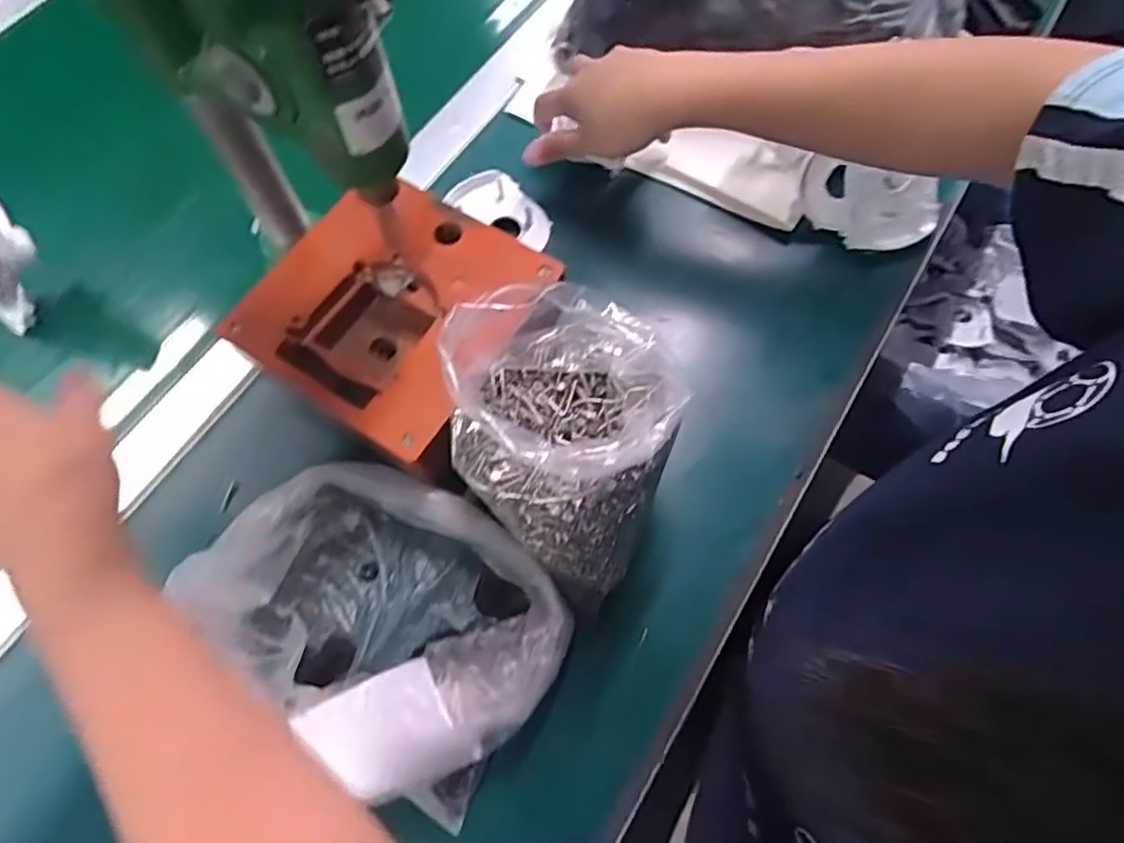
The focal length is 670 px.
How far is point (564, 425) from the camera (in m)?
0.306
